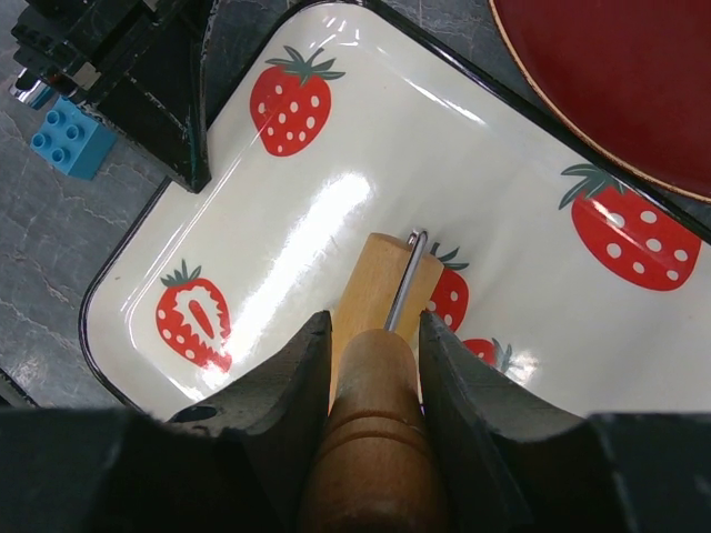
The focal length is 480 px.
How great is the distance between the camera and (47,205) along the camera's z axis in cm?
31.6

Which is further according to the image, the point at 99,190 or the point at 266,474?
the point at 99,190

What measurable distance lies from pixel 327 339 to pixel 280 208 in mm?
169

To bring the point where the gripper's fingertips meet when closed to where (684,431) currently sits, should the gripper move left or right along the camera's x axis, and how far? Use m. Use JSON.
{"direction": "right", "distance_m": 0.016}

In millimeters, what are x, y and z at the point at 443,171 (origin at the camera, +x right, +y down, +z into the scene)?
(48, -51, 258)

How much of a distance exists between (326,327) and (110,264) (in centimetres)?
21.2

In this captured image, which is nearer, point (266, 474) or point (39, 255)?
point (266, 474)

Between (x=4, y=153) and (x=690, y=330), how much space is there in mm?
421

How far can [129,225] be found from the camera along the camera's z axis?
0.305 meters

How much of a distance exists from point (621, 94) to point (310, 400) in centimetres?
24.1

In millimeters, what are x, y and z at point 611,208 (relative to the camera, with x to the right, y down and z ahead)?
(131, -30, 237)

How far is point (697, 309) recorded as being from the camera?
23.0 cm

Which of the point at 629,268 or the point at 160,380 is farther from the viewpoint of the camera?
the point at 160,380

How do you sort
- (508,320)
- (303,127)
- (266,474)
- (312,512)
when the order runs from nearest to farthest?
1. (266,474)
2. (312,512)
3. (508,320)
4. (303,127)

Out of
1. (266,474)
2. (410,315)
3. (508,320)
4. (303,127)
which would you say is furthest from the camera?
(303,127)

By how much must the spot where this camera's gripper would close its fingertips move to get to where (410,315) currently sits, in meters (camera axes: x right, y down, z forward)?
(0.019, 0.005, 0.074)

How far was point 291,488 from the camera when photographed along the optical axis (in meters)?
0.067

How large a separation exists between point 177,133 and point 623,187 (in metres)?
0.229

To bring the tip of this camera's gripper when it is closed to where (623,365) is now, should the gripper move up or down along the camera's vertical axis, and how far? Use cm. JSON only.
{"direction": "down", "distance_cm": 3.3}

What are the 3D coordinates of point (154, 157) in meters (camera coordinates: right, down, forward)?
(-0.102, -0.056, 0.250)

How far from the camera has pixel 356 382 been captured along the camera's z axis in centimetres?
11.7

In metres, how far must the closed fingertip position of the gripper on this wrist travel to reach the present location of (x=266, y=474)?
0.098

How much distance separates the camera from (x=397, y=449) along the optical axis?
0.297 feet

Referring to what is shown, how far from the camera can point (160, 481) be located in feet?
0.118

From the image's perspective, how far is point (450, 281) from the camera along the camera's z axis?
0.257 meters

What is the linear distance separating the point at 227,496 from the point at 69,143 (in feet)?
0.989

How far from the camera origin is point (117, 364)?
11.51 inches
